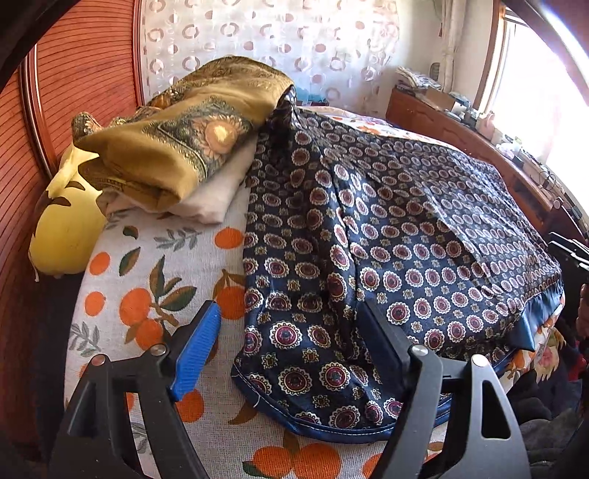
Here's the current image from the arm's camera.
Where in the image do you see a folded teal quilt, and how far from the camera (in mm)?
Not visible.
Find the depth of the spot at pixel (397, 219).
173 millimeters.
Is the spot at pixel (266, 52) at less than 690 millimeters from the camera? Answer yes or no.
No.
